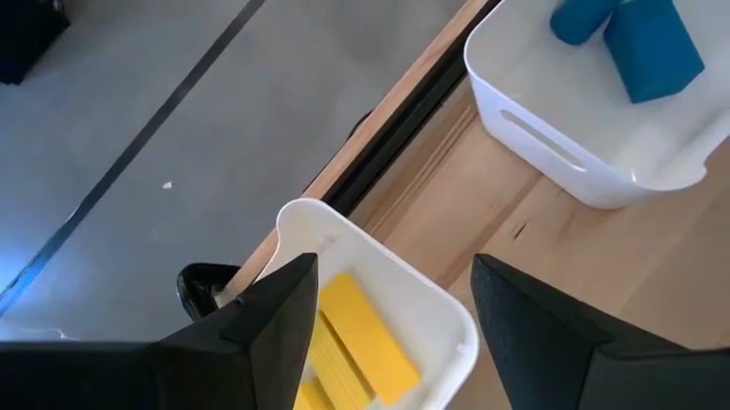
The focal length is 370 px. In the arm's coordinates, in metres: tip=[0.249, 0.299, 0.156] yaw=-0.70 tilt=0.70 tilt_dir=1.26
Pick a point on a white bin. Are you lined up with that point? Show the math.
White bin: at (622, 152)
Going straight down, the gripper lands at: (440, 291)
Error right in the image ≈ 0.120 m
Error up in the image ≈ 0.096 m
Image right, in the arm's axes = (cos(yaw), sin(yaw)) = (cos(-0.70), sin(-0.70)) = (0.765, -0.644)
Image up, in the arm's axes = (-sin(yaw), cos(yaw)) = (0.644, 0.765)
Move = error right · image right + error up · image up = 0.120 · (0.765, -0.644) + 0.096 · (0.644, 0.765) = (0.154, -0.004) m
New position = tip + move = (0.249, 0.299) + (0.154, -0.004) = (0.403, 0.295) m
Length of the move = √(0.154² + (-0.004)²) = 0.154 m
Lined up (within 0.02 m)? 0.154 ≥ 0.02, so no
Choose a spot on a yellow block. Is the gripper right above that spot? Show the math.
Yellow block: at (389, 370)
Going straight down, the gripper lands at: (440, 291)
Error right in the image ≈ -0.045 m
Error up in the image ≈ -0.047 m
Image right, in the arm's axes = (cos(yaw), sin(yaw)) = (cos(-0.70), sin(-0.70)) = (0.765, -0.644)
Image up, in the arm's axes = (-sin(yaw), cos(yaw)) = (0.644, 0.765)
Move = error right · image right + error up · image up = -0.045 · (0.765, -0.644) + (-0.047) · (0.644, 0.765) = (-0.065, -0.007) m
New position = tip + move = (0.249, 0.299) + (-0.065, -0.007) = (0.184, 0.292) m
Length of the move = √((-0.065)² + (-0.007)²) = 0.065 m
Lined up (within 0.02 m)? 0.065 ≥ 0.02, so no
